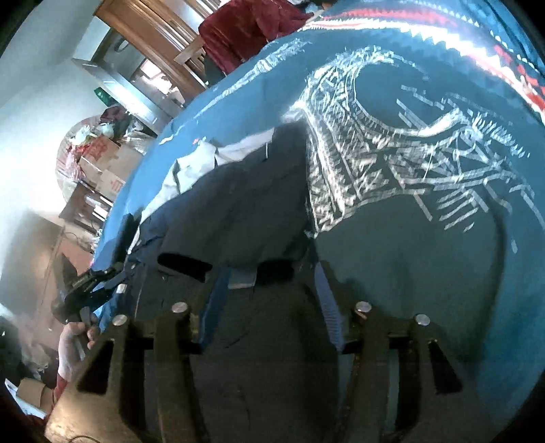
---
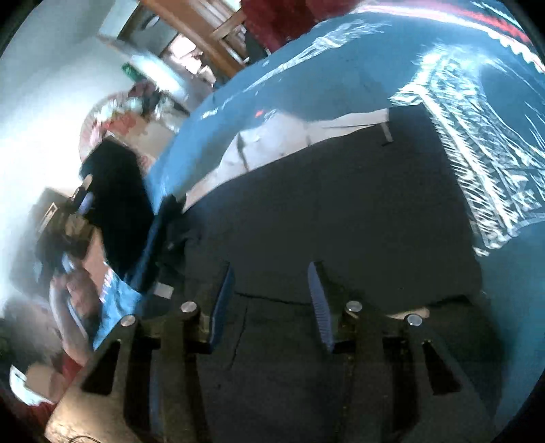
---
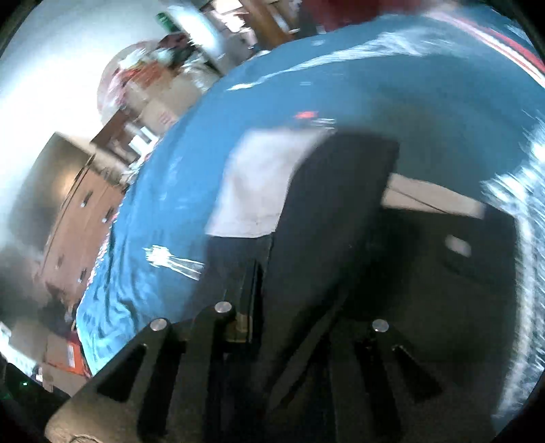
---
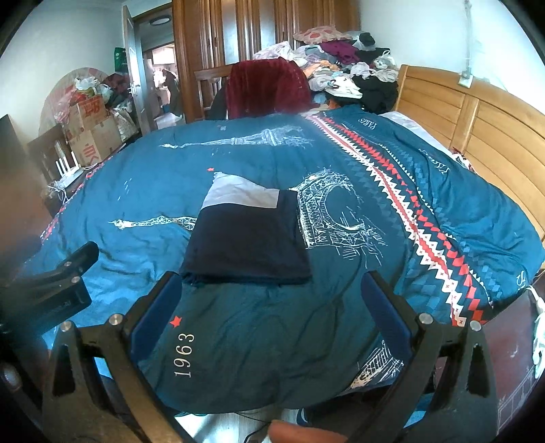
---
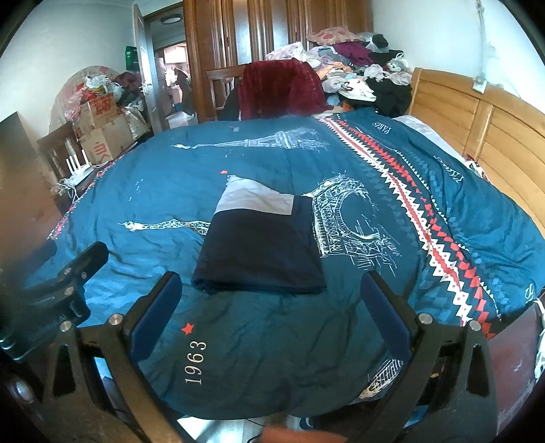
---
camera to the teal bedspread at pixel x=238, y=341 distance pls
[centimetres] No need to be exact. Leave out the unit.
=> 30
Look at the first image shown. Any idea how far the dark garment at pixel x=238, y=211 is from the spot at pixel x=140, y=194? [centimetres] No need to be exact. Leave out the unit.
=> 54
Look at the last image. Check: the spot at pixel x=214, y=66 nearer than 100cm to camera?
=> Nope.
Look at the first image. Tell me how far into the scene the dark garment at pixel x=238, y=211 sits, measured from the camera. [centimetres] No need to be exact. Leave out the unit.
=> 20
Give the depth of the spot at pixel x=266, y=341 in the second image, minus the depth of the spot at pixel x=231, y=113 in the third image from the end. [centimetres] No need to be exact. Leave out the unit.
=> -30
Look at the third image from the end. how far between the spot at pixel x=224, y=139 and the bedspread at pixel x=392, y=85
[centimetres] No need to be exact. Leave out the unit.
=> 33
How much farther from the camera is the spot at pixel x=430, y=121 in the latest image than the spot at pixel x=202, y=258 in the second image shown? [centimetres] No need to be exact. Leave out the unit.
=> 63
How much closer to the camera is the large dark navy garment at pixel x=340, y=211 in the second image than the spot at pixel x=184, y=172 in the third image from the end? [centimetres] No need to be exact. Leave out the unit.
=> 26
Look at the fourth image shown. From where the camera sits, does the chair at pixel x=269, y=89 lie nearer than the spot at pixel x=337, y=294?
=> Nope.
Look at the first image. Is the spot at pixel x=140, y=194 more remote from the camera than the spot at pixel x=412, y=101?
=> Yep.
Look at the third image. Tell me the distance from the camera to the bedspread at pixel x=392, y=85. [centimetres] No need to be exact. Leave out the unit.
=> 22
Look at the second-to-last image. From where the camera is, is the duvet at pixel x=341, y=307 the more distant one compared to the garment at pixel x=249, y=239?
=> Nope.
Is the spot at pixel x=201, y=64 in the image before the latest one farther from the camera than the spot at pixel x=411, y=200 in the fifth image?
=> Yep.
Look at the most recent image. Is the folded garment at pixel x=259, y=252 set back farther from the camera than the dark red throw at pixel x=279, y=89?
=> Nope.
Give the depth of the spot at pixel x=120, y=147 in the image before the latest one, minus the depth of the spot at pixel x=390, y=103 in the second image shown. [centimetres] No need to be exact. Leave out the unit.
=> 141
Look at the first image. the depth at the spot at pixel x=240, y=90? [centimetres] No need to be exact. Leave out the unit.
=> 52
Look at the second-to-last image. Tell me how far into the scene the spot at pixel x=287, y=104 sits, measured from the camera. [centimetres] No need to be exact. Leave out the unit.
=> 139
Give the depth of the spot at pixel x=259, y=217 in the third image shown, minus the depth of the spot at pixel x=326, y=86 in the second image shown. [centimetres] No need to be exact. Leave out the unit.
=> -7
